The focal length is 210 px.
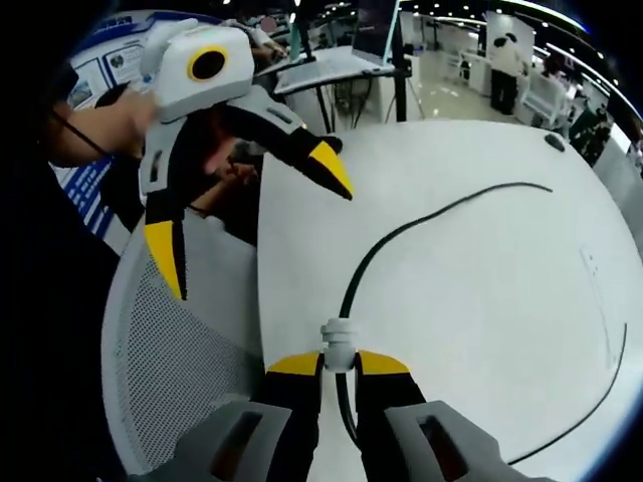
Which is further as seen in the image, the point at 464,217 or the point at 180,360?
the point at 464,217

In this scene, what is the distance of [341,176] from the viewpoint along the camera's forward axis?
0.519 ft

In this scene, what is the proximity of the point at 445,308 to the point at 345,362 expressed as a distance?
169 mm

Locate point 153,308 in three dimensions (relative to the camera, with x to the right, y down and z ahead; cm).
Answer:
(-19.4, 6.5, 16.6)

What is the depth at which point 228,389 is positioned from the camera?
194 millimetres

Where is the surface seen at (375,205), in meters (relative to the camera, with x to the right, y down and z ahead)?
(0.067, -0.067, 0.313)

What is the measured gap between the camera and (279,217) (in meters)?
0.332

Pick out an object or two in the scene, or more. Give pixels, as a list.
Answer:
- white cable gland (340, 338)

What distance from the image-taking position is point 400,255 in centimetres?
26.3

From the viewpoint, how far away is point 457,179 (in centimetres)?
31.7

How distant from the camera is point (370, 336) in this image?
21.8 centimetres

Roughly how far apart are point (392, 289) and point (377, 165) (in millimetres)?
236

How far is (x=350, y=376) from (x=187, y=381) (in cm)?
18.4

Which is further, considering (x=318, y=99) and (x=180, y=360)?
(x=318, y=99)

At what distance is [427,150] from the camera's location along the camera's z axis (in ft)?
1.212

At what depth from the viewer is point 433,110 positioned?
203.1 centimetres

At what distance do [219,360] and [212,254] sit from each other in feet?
0.452

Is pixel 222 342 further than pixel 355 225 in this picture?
No
